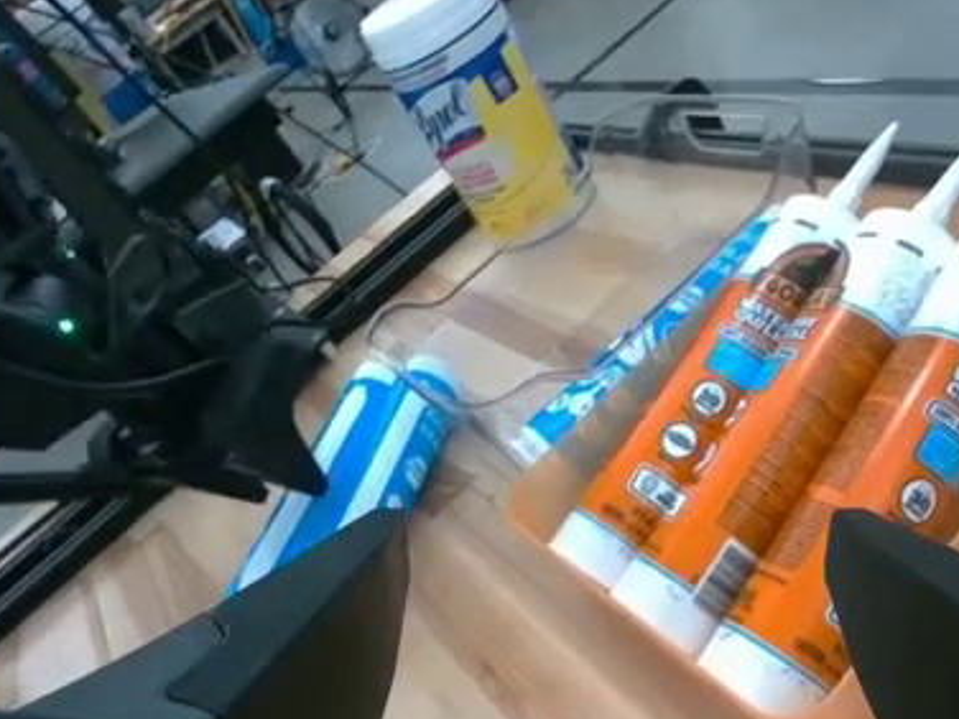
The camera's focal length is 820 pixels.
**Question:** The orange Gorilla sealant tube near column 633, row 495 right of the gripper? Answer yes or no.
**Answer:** Yes.

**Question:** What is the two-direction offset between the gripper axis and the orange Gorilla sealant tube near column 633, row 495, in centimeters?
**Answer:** Move the gripper 3.3 cm right and 12.1 cm down.

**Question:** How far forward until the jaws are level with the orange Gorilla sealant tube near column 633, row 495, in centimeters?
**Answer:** Still 23.2 cm.

